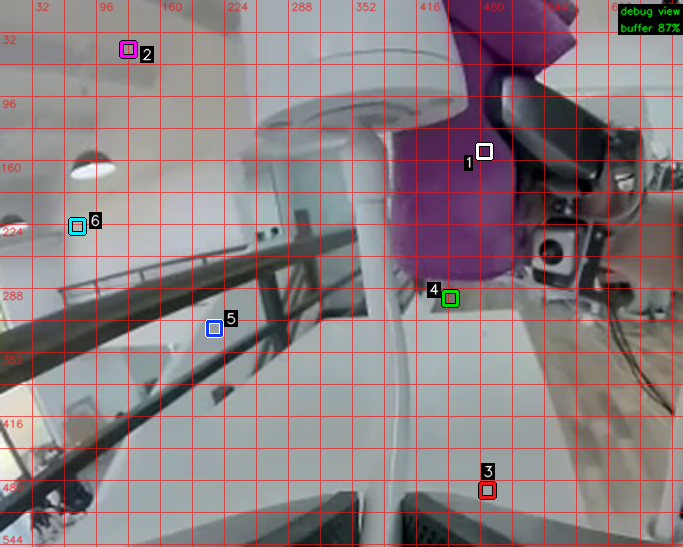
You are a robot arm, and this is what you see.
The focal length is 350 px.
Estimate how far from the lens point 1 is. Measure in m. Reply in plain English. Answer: 0.14 meters, roughly.
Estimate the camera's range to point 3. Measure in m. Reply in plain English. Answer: 0.34 meters.
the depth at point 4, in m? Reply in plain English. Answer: The depth is 4.34 meters.
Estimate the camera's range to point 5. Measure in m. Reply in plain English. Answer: Roughly 2.96 meters from the viewpoint.
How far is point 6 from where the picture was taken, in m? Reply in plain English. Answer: About 6.32 meters from the camera.
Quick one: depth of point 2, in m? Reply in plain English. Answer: The camera is 3.97 meters from point 2.
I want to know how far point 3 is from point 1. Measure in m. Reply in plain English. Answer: ~0.38 meters
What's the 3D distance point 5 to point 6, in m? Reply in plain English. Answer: Looks like 5.58 meters.
